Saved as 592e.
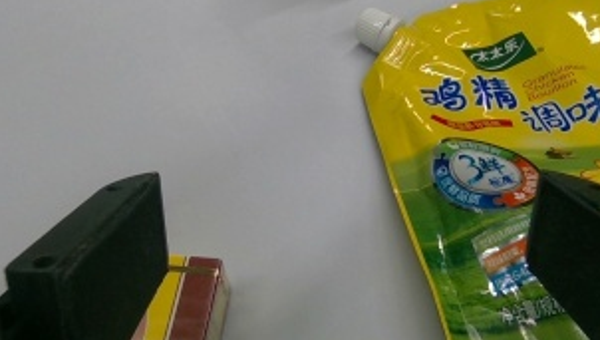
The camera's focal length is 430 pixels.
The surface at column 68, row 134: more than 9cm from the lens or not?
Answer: yep
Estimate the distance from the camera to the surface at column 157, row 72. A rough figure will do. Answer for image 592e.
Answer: 23cm
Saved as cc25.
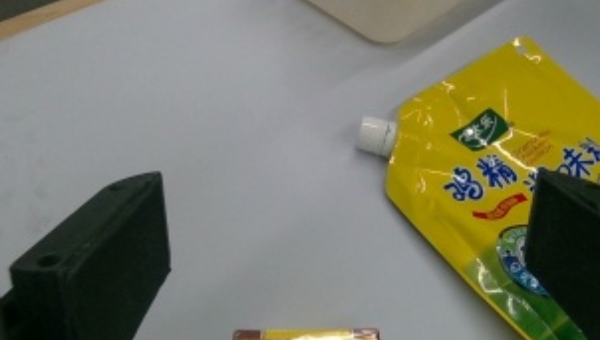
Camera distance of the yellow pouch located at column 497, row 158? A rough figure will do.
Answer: 24cm
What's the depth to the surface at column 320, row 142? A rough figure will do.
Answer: 27cm
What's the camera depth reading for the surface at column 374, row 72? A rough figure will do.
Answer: 31cm
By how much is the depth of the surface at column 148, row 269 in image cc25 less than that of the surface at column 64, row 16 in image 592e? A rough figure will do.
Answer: 18cm
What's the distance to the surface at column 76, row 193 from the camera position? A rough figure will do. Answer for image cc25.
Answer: 24cm
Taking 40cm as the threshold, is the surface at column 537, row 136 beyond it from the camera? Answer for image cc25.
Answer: nope
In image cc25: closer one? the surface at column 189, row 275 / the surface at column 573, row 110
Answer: the surface at column 189, row 275
